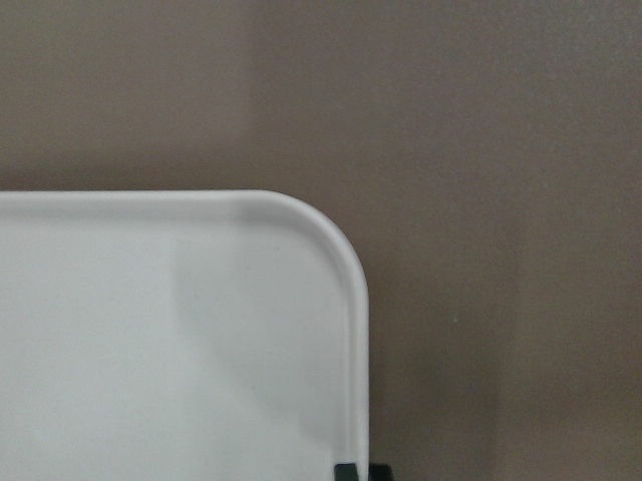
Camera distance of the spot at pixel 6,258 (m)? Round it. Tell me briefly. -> The depth is 0.18 metres.
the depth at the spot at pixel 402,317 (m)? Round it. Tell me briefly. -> Depth: 0.17 metres.
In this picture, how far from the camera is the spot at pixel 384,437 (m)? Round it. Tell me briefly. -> The spot at pixel 384,437 sits about 0.17 metres away.
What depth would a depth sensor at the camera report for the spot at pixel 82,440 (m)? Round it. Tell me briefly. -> The camera is 0.17 metres from the spot at pixel 82,440.
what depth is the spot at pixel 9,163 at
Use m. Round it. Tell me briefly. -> Its depth is about 0.21 metres.
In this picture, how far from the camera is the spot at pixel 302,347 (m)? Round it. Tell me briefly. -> Around 0.16 metres.
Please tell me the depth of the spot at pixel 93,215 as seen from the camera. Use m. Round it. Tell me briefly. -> It's about 0.17 metres away.
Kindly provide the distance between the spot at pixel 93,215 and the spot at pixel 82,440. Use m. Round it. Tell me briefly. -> About 0.08 metres.
